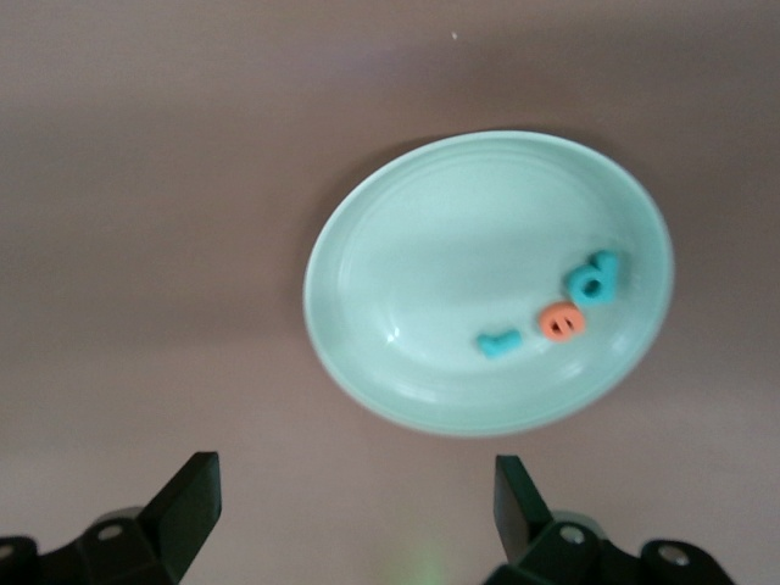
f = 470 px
Estimate the plate's real width, not how big it looks in the image. Tell me briefly.
Answer: Somewhere near 0.195 metres.
Quick one: depth of the plate? Tell me briefly.
Answer: Roughly 0.261 metres from the viewpoint.
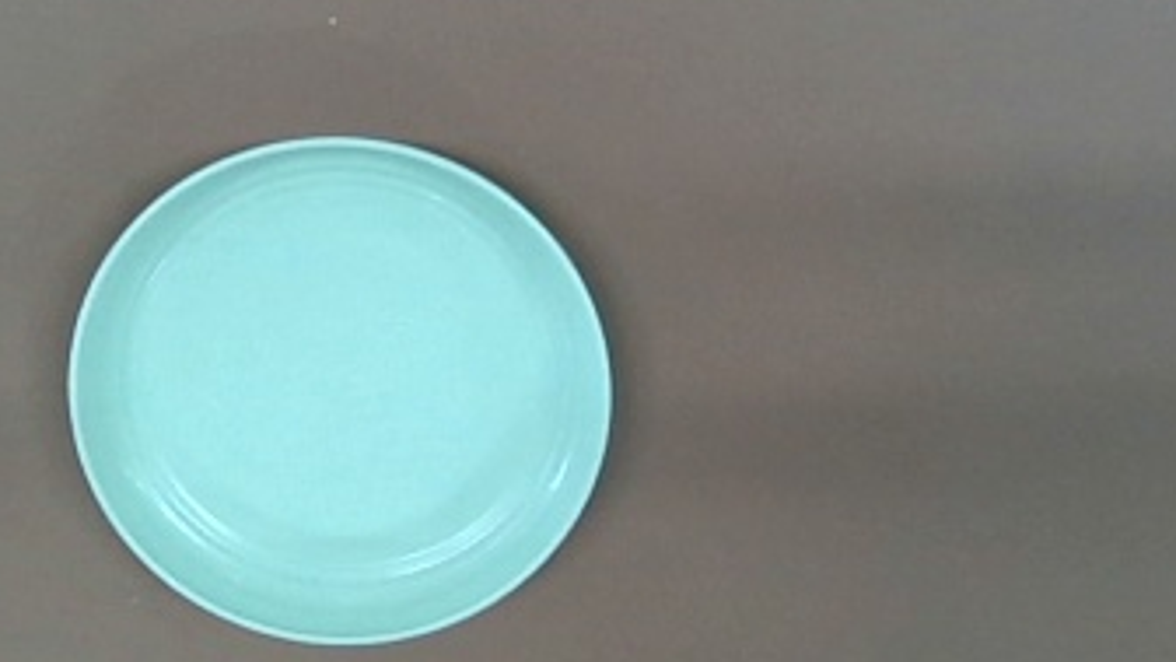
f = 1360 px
Estimate the blue plate's real width, not how big it looks in the image. Tell me briefly.
Answer: Somewhere near 0.197 metres.
Quick one: depth of the blue plate? Tell me briefly.
Answer: Roughly 0.513 metres from the viewpoint.
